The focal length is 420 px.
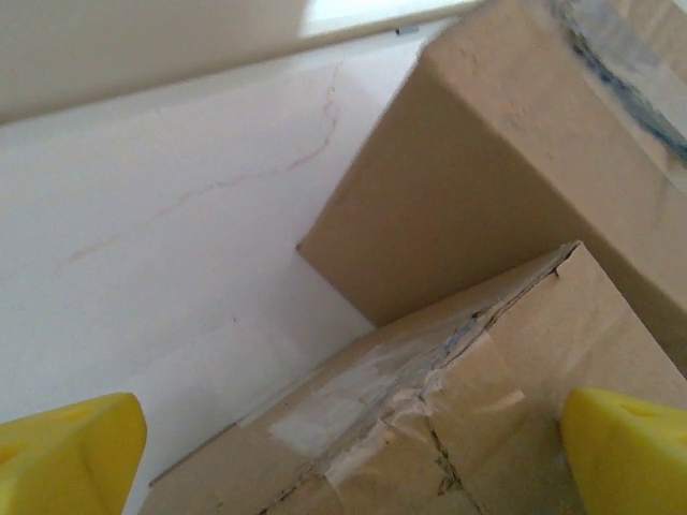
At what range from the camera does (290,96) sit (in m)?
0.297

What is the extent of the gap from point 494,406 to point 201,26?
26.6 cm

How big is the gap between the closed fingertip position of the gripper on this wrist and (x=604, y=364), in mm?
64

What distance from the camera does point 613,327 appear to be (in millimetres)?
107

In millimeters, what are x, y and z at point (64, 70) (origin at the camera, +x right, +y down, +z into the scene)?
(-153, -102, 229)

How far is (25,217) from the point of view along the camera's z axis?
8.51 inches

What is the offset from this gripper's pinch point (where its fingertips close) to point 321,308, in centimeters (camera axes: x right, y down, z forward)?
(-1.5, -0.4, 16.0)

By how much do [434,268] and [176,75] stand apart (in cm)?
21.3

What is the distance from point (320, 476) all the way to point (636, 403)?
0.063 meters

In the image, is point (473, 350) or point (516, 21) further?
point (516, 21)

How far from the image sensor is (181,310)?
0.226 m

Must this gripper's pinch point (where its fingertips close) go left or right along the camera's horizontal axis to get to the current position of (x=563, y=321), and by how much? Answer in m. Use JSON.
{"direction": "right", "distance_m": 0.051}

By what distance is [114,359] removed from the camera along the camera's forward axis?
208mm

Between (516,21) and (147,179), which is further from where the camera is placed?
(147,179)

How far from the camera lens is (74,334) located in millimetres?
206

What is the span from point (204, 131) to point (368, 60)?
0.482ft

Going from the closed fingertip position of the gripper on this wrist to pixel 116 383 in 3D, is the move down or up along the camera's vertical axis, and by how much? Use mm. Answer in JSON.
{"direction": "down", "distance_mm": 27}

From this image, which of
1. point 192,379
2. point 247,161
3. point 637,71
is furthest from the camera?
point 247,161

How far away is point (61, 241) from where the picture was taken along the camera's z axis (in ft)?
0.716

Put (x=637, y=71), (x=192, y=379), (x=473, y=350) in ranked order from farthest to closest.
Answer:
(x=192, y=379) > (x=637, y=71) > (x=473, y=350)

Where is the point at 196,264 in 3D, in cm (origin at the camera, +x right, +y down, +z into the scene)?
(-8.3, 0.4, 23.7)

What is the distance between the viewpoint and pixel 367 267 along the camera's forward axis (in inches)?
8.63

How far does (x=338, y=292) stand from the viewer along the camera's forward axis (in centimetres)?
26.1

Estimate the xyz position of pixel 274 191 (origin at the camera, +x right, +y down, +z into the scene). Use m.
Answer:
(-0.044, -0.041, 0.268)

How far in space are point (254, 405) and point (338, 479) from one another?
160mm

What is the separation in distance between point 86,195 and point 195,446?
14.6 cm

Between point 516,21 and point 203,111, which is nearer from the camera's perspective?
point 516,21
